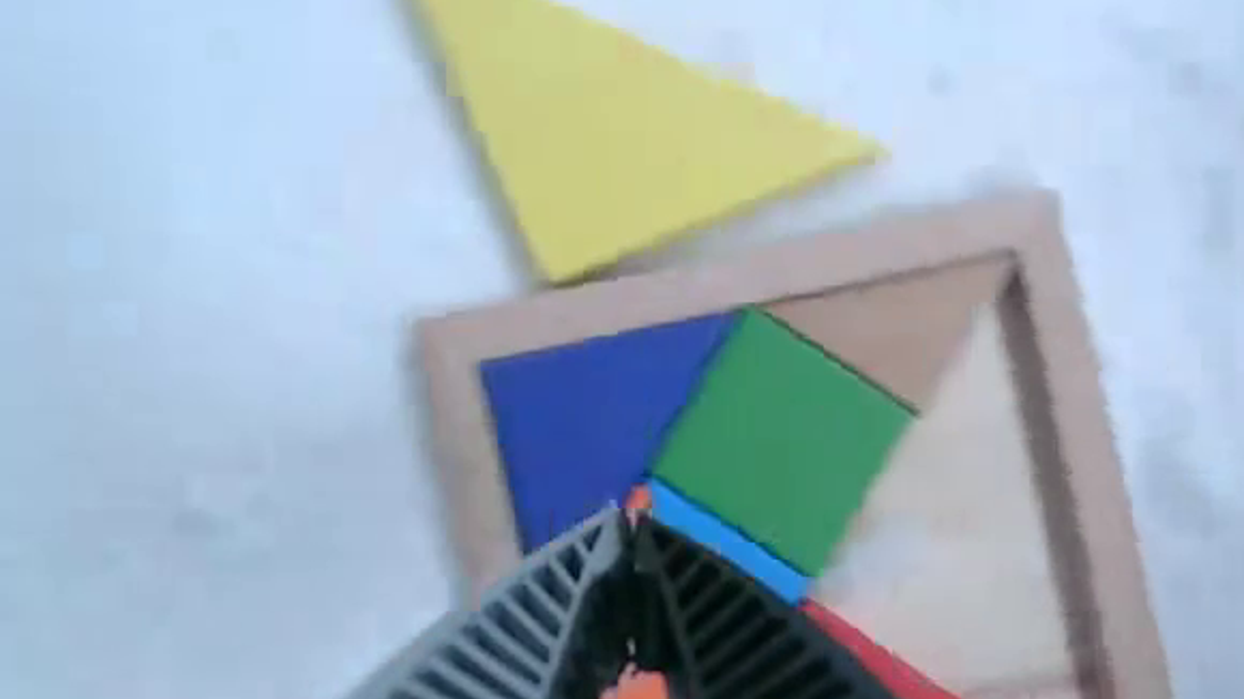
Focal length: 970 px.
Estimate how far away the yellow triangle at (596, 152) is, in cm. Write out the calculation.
Actual size ≈ 4.6 cm
Edge pixels: (543, 279), (644, 41)
Size in the image = √((644 - 543)² + (279 - 41)²) = 259 px
Distance from the camera = focal length · actual size / size in the image = 970 · 4.6 / 259 = 17.2 cm
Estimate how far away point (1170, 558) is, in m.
0.170
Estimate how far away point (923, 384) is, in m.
0.171
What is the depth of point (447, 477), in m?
0.170
